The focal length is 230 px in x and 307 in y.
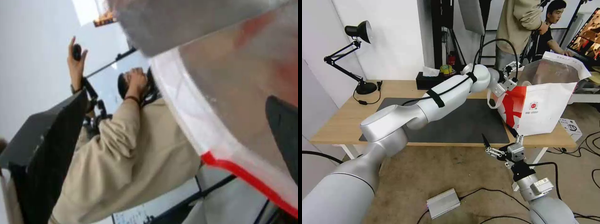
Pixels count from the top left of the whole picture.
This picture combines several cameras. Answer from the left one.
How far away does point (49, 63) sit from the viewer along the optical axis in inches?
133.05

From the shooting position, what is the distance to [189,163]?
0.93 m

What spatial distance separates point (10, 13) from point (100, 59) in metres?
1.58

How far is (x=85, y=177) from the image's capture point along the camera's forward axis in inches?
34.05

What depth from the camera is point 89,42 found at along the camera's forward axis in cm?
338.0

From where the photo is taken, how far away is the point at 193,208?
146.4cm

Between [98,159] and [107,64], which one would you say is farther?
[107,64]

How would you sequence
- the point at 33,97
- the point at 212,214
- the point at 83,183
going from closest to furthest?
the point at 83,183
the point at 212,214
the point at 33,97

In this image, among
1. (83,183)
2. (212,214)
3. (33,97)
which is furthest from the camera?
(33,97)

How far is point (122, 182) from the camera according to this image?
0.91m

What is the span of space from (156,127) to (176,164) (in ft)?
0.45

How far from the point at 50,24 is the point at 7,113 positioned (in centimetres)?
114.0

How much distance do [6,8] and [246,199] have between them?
4.03 m

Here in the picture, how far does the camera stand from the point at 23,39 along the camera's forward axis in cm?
350.5

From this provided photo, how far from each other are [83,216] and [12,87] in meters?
3.07

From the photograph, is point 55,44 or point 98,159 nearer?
point 98,159

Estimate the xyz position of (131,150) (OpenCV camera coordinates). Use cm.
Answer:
(-6.8, 11.1, 90.9)

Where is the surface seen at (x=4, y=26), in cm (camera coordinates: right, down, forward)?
(-221.1, -98.9, 360.0)

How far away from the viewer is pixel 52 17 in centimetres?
350.9

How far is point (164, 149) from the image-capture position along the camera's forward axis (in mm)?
910

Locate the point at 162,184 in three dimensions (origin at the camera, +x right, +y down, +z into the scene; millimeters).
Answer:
(57, 222, 960)

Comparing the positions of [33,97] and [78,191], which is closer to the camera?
[78,191]

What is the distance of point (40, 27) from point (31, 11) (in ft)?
0.92
